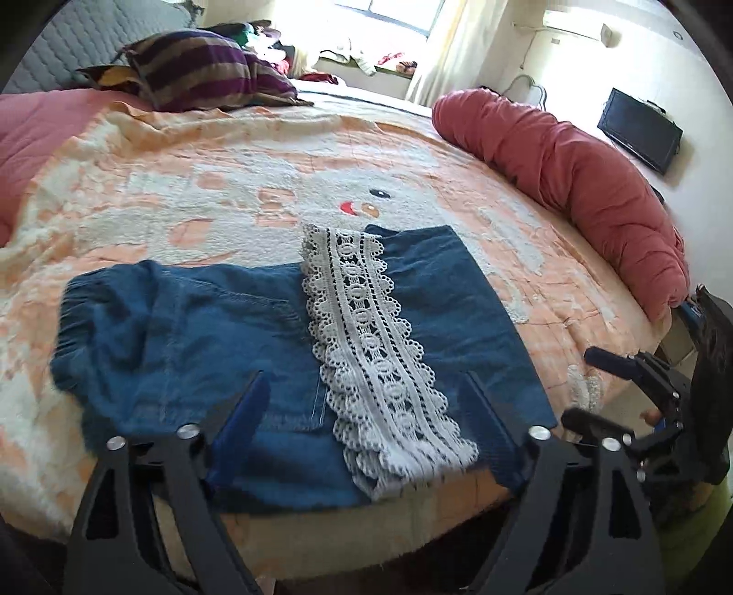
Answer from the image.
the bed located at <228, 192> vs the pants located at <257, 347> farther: bed
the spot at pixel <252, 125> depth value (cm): 44.4
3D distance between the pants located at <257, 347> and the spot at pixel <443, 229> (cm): 22.6
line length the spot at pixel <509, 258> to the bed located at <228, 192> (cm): 40.2
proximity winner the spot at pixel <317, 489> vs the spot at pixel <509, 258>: spot at pixel <317, 489>
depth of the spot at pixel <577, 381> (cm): 23.2
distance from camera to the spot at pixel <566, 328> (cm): 28.7
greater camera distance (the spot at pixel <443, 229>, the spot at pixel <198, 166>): spot at pixel <198, 166>
